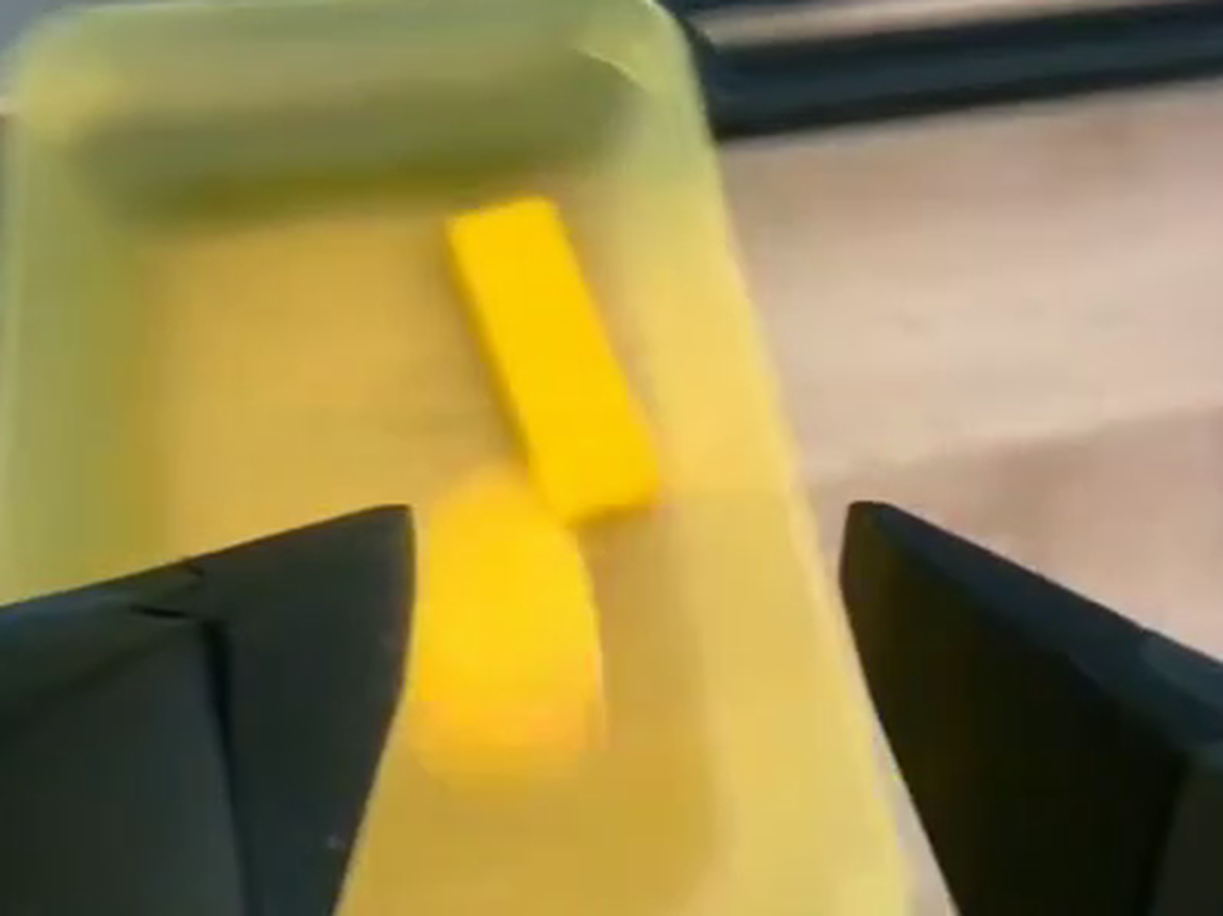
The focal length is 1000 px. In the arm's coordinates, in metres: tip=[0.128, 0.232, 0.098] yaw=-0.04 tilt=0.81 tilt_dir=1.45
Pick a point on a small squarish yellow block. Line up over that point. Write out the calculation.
Small squarish yellow block: pixel (505, 671)
Going straight down, the gripper lands at: (544, 704)
Gap right in the image ≈ -0.008 m
Gap up in the image ≈ 0.007 m
Image right, in the arm's axes = (cos(yaw), sin(yaw)) = (cos(-0.04), sin(-0.04)) = (0.999, -0.040)
Image up, in the arm's axes = (-sin(yaw), cos(yaw)) = (0.040, 0.999)
Move = gap right × image right + gap up × image up = -0.008 × (0.999, -0.040) + 0.007 × (0.040, 0.999) = (-0.008, 0.007) m
New position = tip + move = (0.128, 0.232) + (-0.008, 0.007) = (0.120, 0.239) m
Length of the move = √((-0.008)² + 0.007²) = 0.011 m
Lined up to begin with (within 0.02 m)? 0.011 < 0.02, so yes
